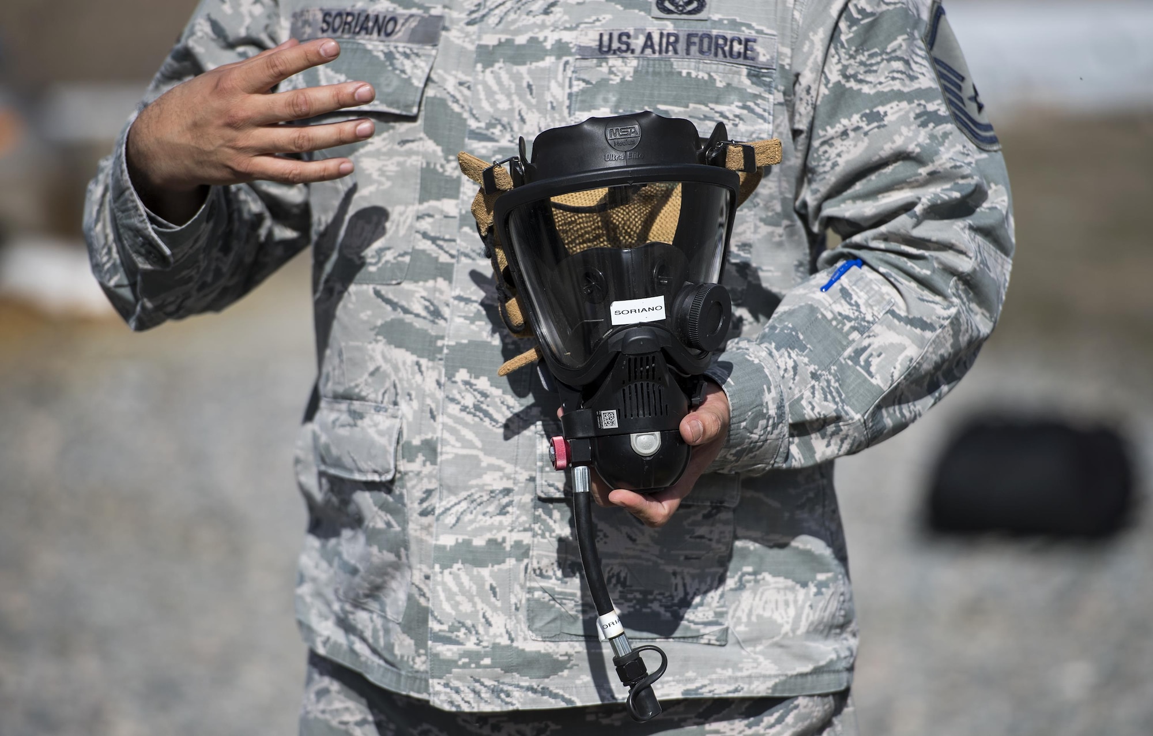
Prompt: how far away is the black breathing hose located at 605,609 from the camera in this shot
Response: 98.5 cm

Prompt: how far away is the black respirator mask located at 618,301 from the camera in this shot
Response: 97.5 cm

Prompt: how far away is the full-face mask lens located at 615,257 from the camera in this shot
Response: 97.5 cm

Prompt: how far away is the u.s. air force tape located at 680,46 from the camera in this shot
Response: 107.5 cm

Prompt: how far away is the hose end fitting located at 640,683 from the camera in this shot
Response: 98.8 cm

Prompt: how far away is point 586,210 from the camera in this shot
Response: 97.6 cm

